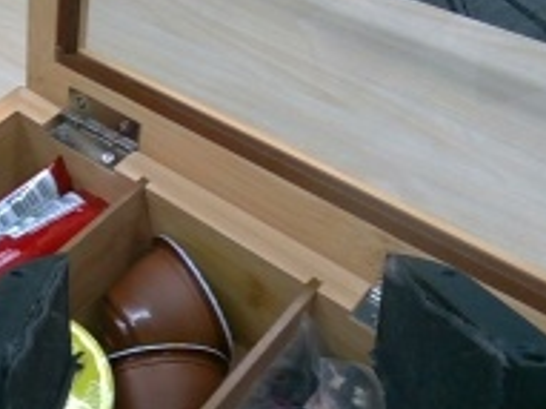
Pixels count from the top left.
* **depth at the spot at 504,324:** 8 cm
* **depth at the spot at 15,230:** 21 cm
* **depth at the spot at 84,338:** 17 cm
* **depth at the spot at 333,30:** 41 cm
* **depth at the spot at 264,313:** 21 cm
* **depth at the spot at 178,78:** 37 cm
